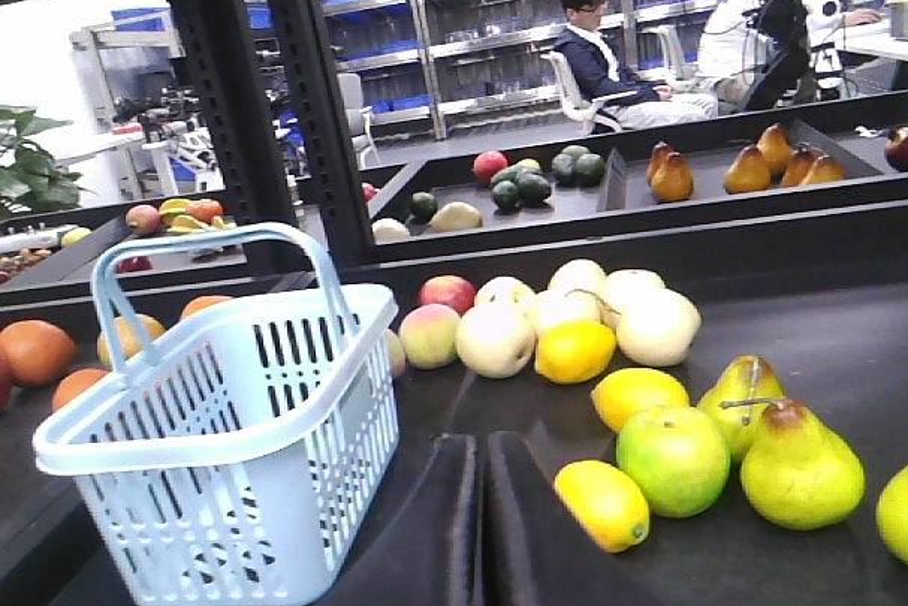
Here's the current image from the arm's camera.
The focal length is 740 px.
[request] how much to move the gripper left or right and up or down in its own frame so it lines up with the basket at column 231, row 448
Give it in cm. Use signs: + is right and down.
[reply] [-14.3, 16.5]
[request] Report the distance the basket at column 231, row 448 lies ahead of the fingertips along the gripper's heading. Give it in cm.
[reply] 27.8
